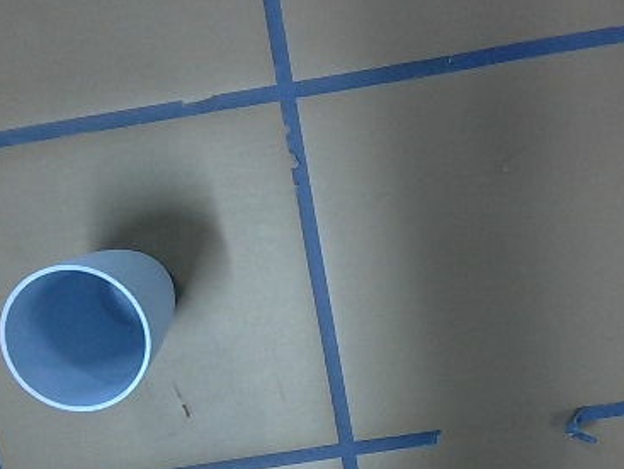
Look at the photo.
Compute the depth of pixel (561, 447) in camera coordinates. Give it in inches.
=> 20.1 inches, roughly.
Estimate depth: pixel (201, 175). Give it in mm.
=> 495 millimetres or so.
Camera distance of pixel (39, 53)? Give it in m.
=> It's about 0.488 metres away.
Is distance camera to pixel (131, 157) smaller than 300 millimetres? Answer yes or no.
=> No
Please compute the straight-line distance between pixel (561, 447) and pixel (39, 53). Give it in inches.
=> 16.3 inches
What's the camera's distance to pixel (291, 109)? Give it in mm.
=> That's 485 millimetres.
